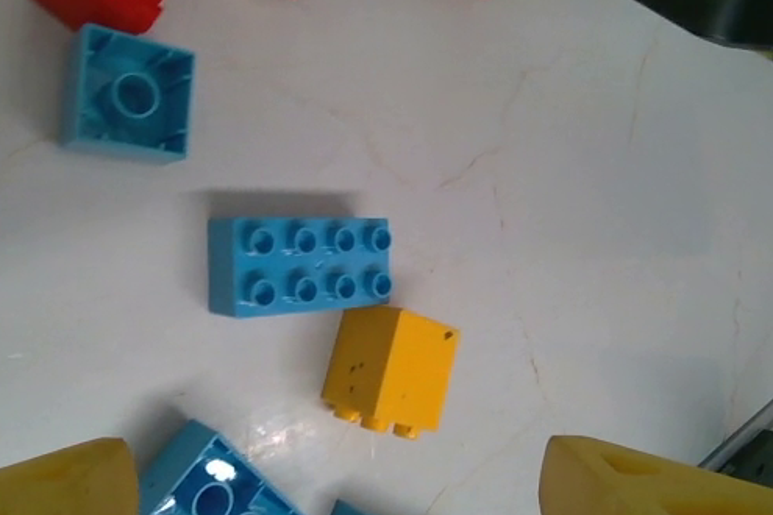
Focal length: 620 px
**Which way to the yellow lego from the tool tip, left or right?**
Right.

**i need the depth for the yellow lego
Report lengths in inches.**
Around 8.3 in.

